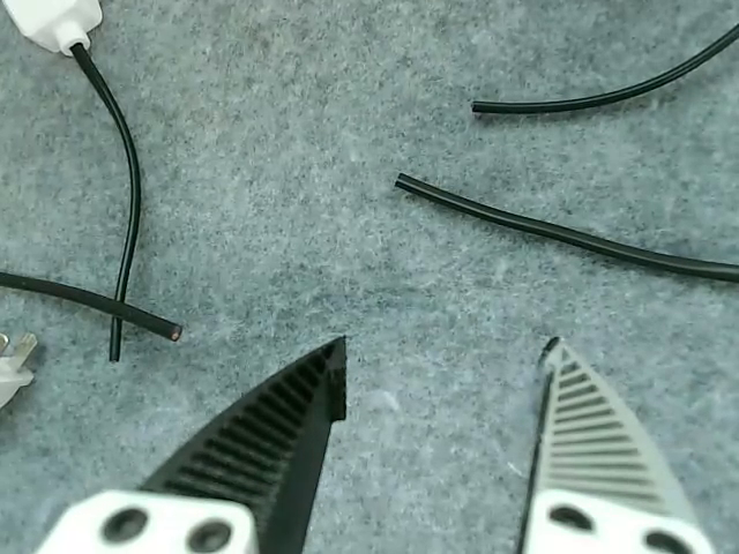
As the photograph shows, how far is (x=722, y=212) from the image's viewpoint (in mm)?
154

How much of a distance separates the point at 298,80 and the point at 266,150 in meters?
0.027

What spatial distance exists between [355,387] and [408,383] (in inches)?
0.70

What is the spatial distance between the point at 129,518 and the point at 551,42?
0.565ft

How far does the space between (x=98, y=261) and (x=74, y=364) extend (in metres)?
0.040

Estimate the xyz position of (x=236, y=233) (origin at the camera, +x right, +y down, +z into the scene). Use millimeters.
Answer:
(-47, -16, 187)

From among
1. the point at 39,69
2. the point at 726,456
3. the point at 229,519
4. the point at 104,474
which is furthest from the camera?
the point at 39,69

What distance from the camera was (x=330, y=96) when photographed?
0.600 feet

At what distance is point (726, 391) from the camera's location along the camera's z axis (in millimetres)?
151

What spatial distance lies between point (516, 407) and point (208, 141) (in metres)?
0.142

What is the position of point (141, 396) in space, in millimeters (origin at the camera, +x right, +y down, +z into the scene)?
(-82, 43, 190)

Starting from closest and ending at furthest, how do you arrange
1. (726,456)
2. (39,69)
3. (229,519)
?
(229,519) → (726,456) → (39,69)

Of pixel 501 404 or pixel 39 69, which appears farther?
pixel 39 69

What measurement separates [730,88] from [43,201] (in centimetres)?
24.3

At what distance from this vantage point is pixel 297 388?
0.354 ft

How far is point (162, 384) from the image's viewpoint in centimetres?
18.8

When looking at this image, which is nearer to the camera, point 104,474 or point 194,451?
point 194,451

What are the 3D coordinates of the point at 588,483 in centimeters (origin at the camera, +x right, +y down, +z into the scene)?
(3.5, 3.3, 8.3)

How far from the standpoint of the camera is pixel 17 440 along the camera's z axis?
0.200 m

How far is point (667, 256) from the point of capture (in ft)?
0.506

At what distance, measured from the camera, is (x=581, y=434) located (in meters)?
0.095

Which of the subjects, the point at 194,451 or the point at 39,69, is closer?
the point at 194,451

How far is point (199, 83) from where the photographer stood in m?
0.195
